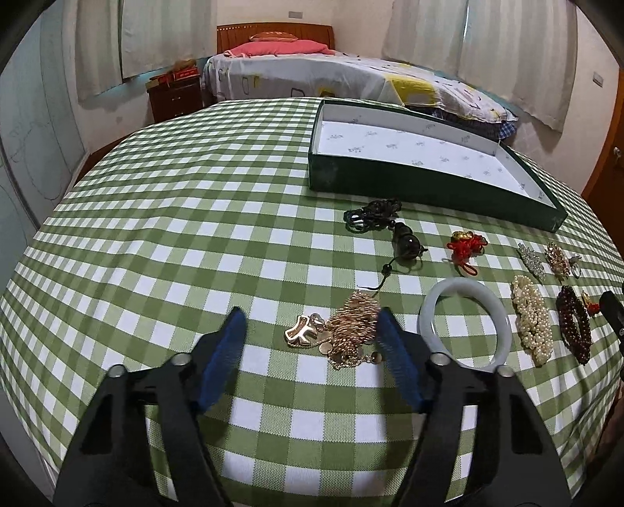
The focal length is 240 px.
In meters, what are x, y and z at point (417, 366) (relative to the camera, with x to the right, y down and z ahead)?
(0.038, 0.041, 0.073)

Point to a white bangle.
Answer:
[464,284]

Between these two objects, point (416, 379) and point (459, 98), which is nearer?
point (416, 379)

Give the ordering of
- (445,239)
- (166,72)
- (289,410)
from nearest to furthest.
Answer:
(289,410), (445,239), (166,72)

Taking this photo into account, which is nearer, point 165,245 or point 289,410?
point 289,410

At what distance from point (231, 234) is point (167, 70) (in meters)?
2.317

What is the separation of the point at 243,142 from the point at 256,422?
29.1cm

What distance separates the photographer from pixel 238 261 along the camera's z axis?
15.0cm

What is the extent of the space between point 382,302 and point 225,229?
11.9cm

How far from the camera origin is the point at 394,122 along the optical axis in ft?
1.064

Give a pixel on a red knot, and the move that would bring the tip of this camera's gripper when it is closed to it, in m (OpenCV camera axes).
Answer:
[466, 242], offset (0.117, -0.042, 0.025)

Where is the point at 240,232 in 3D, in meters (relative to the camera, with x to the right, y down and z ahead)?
(-0.051, -0.014, 0.168)

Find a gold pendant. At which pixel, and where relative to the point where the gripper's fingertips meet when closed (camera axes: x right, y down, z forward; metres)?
[302, 332], offset (-0.005, 0.007, -0.010)

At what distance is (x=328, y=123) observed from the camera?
32.6 centimetres

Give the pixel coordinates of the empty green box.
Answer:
(429, 195)

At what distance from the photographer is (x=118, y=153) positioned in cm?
28.7

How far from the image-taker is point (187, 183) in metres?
0.211

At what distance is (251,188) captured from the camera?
205 mm

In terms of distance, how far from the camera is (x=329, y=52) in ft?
5.516

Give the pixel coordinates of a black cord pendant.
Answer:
(406, 238)

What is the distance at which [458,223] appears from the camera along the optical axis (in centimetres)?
18.7

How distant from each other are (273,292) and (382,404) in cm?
8.6
